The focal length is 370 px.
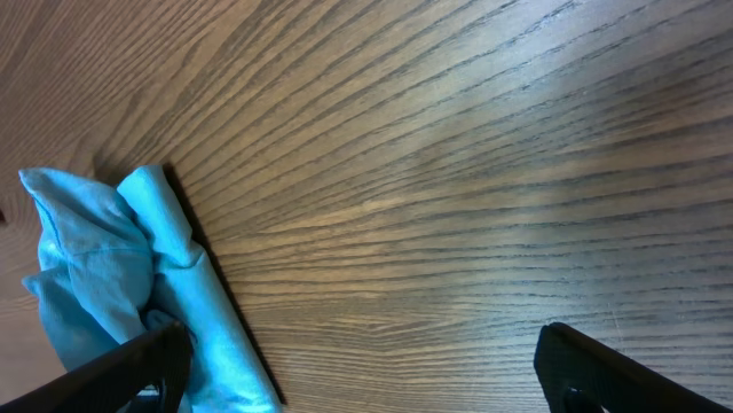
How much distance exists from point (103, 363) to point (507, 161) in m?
0.148

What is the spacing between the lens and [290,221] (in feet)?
0.751

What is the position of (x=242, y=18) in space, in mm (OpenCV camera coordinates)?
(-65, -100, 198)

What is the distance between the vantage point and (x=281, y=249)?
0.241 meters

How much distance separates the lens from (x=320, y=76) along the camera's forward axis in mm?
186

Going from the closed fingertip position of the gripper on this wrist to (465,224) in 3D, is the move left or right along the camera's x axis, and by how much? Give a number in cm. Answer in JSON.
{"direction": "right", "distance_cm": 4.8}

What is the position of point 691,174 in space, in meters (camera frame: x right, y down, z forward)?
(0.114, -0.010, 0.128)

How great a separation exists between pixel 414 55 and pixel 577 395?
0.136m

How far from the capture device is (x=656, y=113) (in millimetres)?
127

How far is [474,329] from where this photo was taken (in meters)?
0.190

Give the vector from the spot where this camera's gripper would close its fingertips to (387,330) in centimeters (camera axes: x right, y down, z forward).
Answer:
(1.5, 3.9, 12.5)

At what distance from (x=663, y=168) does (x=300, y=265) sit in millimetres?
188

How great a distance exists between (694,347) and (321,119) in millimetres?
189

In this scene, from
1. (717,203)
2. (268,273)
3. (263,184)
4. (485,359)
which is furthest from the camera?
(268,273)

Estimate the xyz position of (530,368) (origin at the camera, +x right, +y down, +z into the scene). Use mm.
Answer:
(83, 81, 182)

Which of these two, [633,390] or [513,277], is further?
[513,277]

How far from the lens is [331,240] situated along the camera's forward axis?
0.714 ft

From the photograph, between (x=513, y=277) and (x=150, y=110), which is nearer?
(x=513, y=277)

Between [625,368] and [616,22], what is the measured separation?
0.115m

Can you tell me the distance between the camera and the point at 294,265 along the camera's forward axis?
0.240 meters

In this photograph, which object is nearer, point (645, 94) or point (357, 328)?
point (645, 94)

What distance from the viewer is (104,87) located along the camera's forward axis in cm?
27.8

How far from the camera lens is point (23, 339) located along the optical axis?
61.8cm

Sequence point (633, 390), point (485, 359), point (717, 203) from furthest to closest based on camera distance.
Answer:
point (485, 359)
point (717, 203)
point (633, 390)

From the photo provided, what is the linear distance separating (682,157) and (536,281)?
0.235 ft

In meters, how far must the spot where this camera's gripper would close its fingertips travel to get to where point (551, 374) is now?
0.046

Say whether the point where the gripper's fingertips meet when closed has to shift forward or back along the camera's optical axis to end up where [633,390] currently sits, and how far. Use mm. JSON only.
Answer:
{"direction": "back", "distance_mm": 32}
